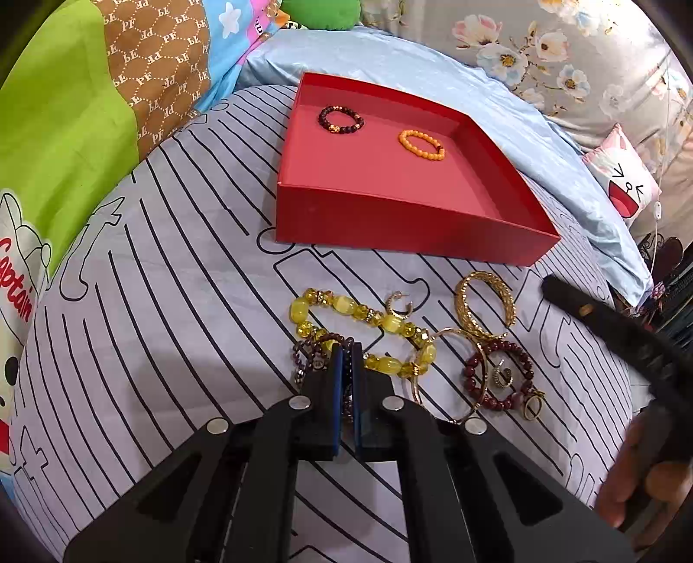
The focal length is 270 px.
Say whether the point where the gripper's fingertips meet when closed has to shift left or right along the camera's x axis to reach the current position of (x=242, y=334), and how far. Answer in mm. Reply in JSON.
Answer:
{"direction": "left", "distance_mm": 57}

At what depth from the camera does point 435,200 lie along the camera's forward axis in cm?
23.8

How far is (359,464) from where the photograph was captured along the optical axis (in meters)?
0.116

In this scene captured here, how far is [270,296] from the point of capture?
0.497ft

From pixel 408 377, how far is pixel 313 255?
9.7 centimetres

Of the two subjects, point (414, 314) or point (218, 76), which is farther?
point (218, 76)

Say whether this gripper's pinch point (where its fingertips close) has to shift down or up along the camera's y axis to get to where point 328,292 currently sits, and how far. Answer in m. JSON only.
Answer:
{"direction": "up", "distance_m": 0.029}

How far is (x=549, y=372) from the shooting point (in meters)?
0.172

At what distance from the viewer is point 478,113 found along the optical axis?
0.389 metres

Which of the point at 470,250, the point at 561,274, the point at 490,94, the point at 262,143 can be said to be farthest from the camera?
the point at 490,94

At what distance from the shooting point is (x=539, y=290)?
216 mm

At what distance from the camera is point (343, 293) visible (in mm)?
164

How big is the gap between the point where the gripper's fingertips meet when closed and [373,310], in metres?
0.037

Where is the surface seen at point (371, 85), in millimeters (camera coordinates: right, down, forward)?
(32, -248, 270)

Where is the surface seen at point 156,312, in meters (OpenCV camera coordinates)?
(-0.111, 0.018, 0.126)

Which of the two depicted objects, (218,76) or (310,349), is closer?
(310,349)

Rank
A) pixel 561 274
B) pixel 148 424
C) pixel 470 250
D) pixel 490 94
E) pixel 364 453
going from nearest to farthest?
pixel 364 453 → pixel 148 424 → pixel 470 250 → pixel 561 274 → pixel 490 94

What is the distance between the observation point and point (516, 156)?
1.144 feet

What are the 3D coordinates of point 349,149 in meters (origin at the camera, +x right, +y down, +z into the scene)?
(0.004, -0.135, 0.249)

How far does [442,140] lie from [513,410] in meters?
0.342

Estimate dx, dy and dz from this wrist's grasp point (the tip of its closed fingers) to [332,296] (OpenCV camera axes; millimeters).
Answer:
(-8, -26, 29)

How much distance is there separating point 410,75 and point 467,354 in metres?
0.518

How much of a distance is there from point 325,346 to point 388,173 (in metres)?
0.181

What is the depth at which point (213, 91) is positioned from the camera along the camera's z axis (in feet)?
0.890

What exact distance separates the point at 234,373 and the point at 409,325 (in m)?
0.105

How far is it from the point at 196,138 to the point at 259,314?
0.204 meters

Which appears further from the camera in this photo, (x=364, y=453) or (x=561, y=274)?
(x=561, y=274)
